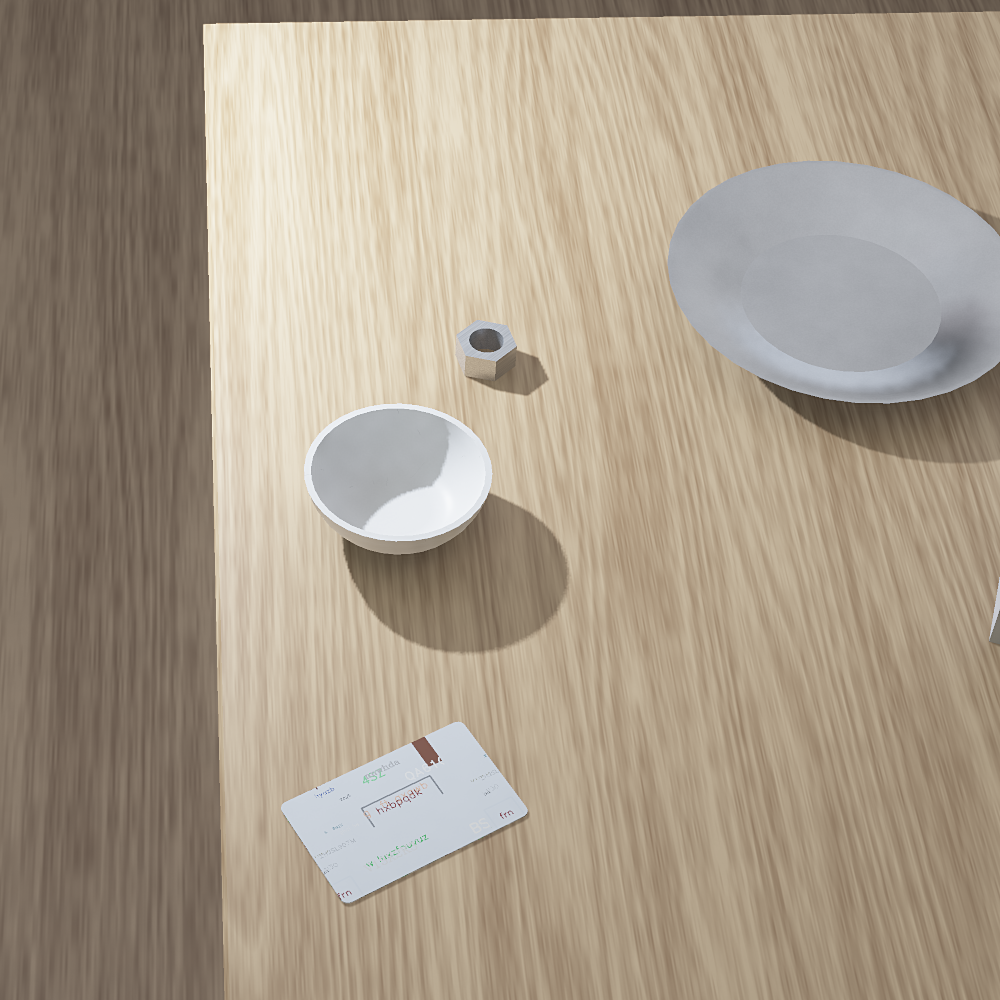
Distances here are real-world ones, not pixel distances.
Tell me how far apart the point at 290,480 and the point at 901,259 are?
341 mm

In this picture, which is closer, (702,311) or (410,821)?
(410,821)

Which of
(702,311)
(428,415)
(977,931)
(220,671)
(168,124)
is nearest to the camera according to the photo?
(977,931)

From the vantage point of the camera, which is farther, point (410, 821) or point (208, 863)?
point (208, 863)

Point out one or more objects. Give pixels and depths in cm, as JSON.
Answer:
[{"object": "bowl", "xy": [397, 477], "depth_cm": 103.1}, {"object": "nut", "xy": [485, 340], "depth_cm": 109.3}]

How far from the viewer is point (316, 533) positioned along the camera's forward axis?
1.011 meters

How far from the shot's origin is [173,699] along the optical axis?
68.83 inches

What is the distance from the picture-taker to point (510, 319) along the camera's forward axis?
3.648ft

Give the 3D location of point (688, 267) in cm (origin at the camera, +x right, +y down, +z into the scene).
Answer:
(9.3, -11.5, 111.9)

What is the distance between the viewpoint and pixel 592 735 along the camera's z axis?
94.5 cm

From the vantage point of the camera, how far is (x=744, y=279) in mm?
1135

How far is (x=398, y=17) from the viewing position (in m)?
2.354

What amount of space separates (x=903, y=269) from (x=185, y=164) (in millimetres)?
1167

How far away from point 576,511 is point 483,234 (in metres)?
0.192

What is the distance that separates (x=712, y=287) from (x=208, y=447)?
2.905ft

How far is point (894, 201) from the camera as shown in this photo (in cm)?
116.5

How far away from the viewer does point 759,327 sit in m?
1.112

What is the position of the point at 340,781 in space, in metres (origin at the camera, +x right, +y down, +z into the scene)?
(-0.065, 0.114, 0.921)
